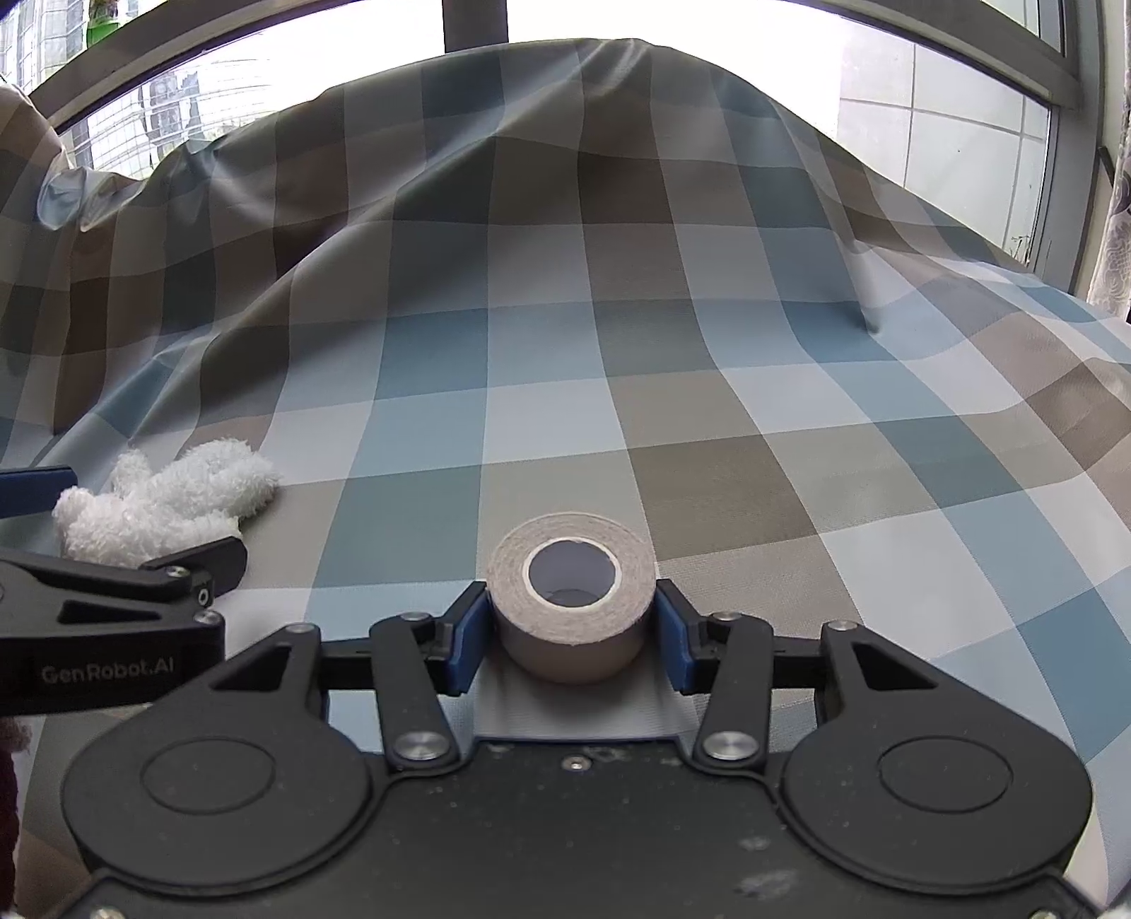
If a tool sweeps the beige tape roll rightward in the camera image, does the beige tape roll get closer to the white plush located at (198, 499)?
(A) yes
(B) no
B
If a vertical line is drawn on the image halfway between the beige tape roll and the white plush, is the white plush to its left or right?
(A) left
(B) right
A
